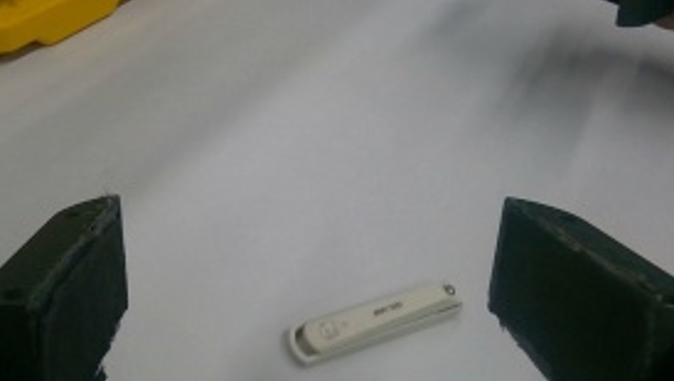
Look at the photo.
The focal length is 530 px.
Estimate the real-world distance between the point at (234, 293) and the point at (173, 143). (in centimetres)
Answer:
Close to 8.8 cm.
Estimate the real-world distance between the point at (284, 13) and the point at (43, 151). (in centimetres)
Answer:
Close to 19.0 cm.
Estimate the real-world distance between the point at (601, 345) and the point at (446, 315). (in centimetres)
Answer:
Close to 15.1 cm.
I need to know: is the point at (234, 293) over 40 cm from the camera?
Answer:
No.
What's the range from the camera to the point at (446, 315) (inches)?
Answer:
Close to 9.0 in.
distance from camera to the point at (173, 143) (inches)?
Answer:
I'd say 10.0 in.
